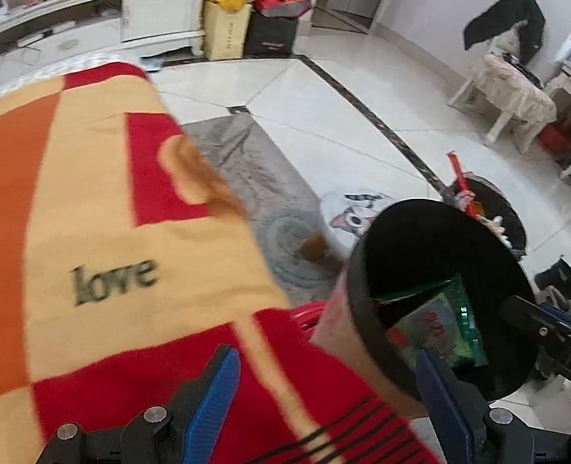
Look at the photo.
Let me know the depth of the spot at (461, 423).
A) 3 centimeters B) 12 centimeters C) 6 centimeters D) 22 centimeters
C
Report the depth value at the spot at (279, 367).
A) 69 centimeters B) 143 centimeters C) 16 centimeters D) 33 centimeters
C
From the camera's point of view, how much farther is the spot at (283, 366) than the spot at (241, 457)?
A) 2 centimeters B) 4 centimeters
B
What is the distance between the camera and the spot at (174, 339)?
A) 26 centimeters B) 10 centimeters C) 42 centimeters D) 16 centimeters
D
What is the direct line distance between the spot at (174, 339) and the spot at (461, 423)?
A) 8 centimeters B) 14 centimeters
B
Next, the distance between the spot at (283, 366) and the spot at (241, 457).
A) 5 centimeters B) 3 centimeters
A
